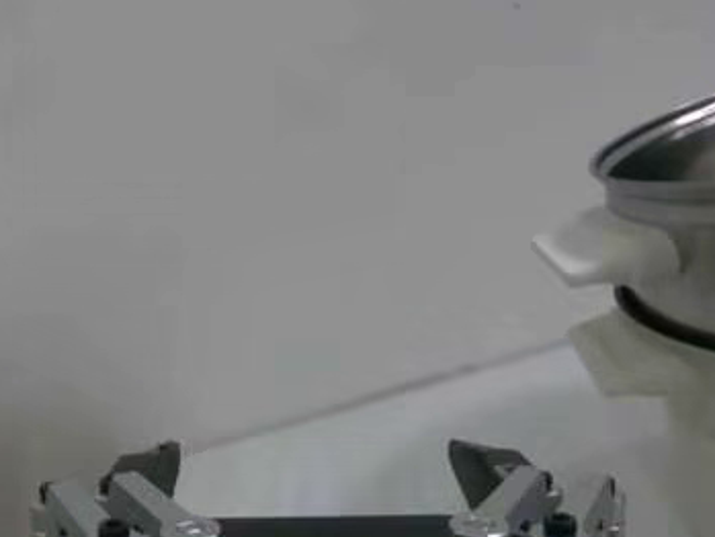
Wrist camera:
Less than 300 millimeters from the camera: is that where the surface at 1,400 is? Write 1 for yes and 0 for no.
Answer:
0
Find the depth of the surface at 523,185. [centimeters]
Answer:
66.7 centimeters
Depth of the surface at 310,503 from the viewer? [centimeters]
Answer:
55.1 centimeters
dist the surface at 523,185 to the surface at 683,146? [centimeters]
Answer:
23.1 centimeters
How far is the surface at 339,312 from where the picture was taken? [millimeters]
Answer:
693 millimeters
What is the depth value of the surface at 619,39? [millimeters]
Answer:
638 millimeters
